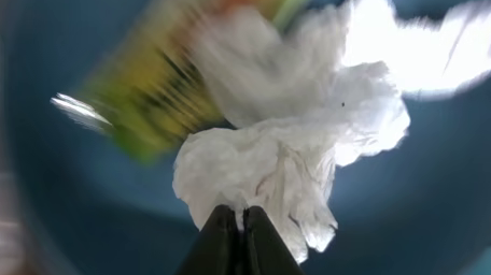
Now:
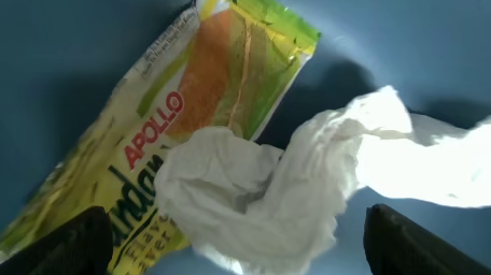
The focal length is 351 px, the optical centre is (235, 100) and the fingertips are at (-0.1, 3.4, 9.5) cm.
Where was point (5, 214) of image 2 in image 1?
[89, 64]
